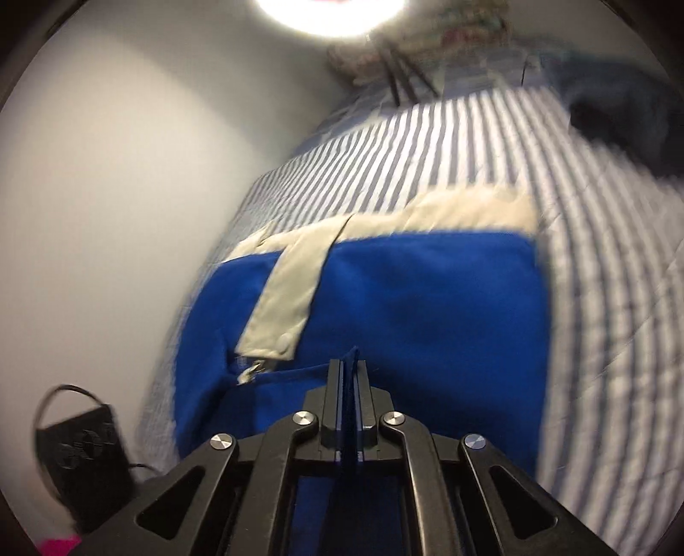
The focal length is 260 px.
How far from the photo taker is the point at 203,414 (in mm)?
157

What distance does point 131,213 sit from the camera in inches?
16.09

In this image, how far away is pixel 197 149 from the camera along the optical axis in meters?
0.513

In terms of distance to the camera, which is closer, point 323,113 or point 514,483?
point 514,483

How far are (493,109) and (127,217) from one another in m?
0.699

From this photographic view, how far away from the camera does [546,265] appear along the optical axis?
0.140 meters

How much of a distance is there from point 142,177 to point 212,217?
0.704ft

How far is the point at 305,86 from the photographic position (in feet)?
2.515

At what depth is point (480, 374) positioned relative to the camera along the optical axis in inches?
4.05

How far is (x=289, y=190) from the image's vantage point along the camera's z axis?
45.1cm

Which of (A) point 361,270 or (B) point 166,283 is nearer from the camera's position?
(A) point 361,270

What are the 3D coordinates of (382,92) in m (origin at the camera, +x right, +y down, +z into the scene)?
(0.109, -0.554, 0.571)

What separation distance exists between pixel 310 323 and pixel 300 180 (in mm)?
360

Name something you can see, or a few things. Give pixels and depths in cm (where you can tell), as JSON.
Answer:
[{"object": "striped bed", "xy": [428, 141], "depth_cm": 29.3}, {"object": "black box", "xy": [86, 453]}, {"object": "pale placket", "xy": [287, 300]}]

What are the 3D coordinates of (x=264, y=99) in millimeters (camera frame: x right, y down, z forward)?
(-253, -611, 643)

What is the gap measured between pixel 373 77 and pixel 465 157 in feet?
2.744

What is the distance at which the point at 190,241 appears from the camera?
0.532 m

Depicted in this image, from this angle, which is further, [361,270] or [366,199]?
[366,199]
